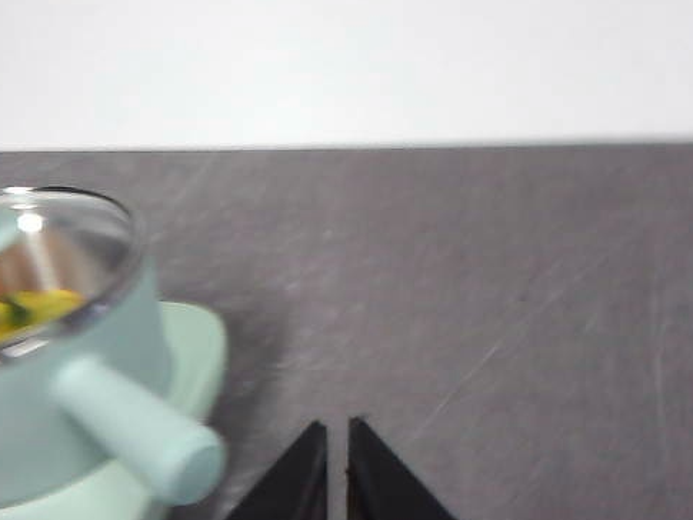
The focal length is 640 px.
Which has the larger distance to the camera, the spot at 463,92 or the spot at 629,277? the spot at 463,92
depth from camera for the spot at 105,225 ~35 centimeters
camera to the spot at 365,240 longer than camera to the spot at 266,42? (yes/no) no
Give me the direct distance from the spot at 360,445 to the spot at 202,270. ~47 centimeters
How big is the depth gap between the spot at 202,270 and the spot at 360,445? ~45 centimeters
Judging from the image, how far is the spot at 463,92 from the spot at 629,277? ~29 centimeters
